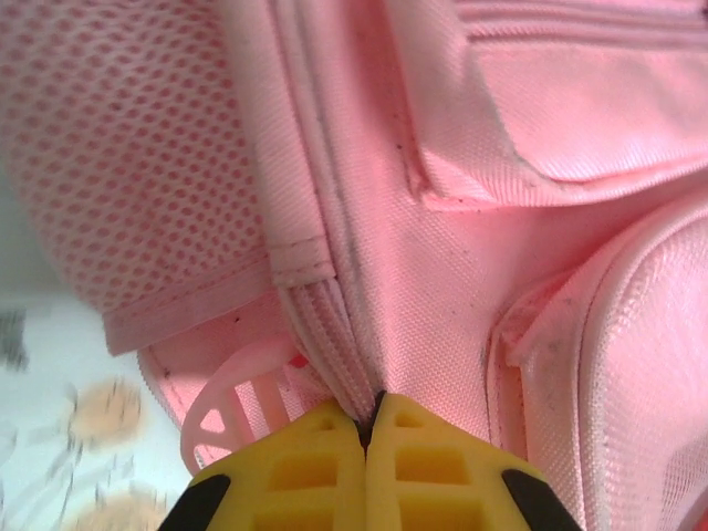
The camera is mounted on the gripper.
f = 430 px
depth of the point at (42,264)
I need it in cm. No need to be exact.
Around 12 cm.
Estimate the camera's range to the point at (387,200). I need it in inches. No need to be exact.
I'd say 4 in.
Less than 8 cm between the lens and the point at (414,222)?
no
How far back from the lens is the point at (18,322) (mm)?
Looks like 114 mm.
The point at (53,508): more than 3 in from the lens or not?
yes
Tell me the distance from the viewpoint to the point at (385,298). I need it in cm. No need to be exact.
The camera is 9 cm from the point at (385,298).
